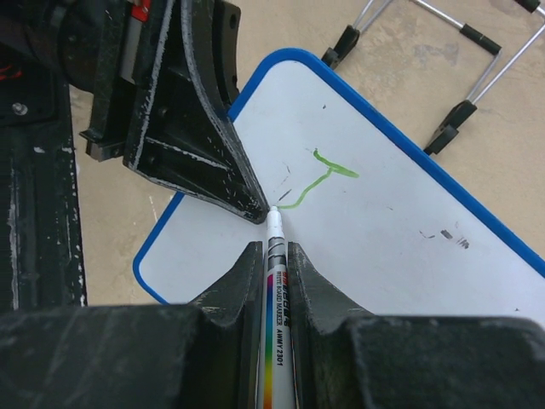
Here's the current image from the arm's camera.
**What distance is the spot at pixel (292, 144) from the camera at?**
About 18.4 centimetres.

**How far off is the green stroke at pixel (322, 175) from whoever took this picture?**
About 18.4 centimetres.

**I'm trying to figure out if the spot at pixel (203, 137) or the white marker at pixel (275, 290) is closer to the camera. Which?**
The white marker at pixel (275, 290).

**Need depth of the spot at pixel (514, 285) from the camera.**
About 17.2 centimetres.

